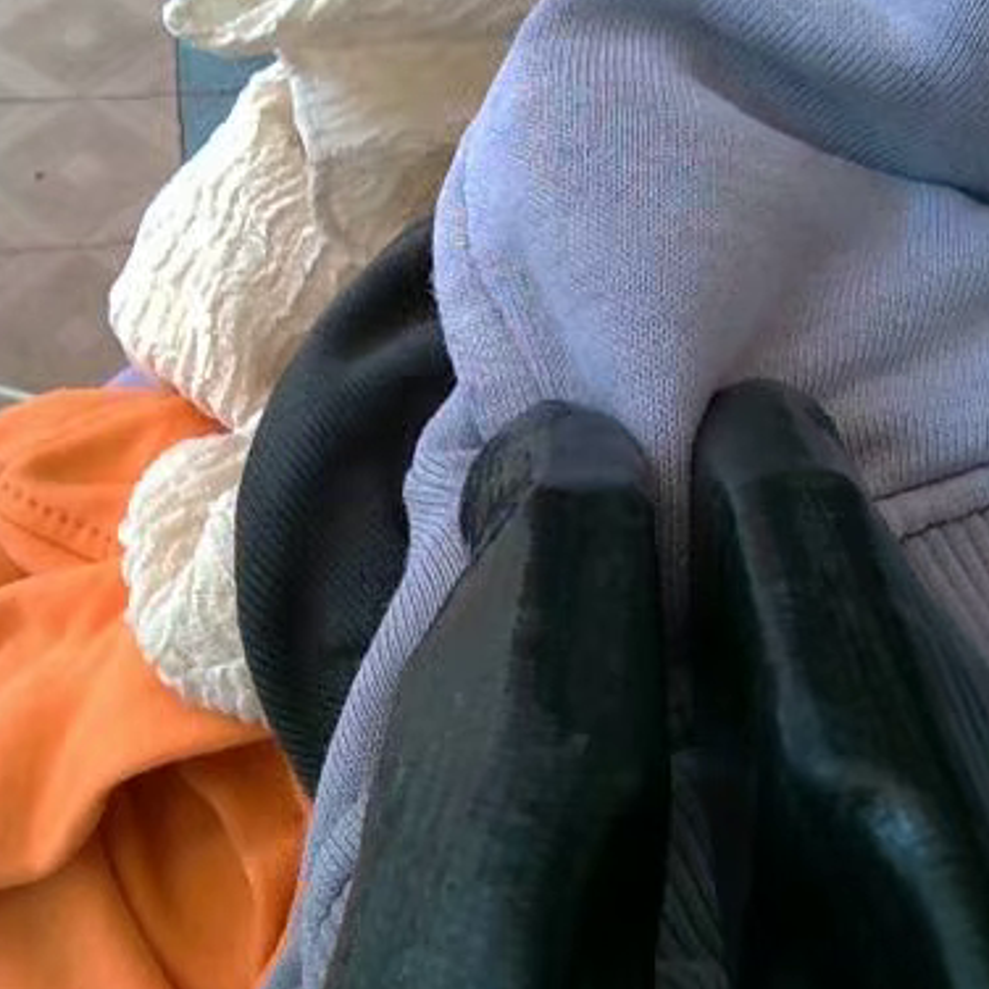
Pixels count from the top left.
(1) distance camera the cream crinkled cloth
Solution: approximately 13.8 centimeters
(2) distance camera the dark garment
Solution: approximately 10.7 centimeters
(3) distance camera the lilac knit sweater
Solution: approximately 11.1 centimeters
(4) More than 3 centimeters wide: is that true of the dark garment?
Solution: nope
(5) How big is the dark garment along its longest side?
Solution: approximately 5.3 centimeters
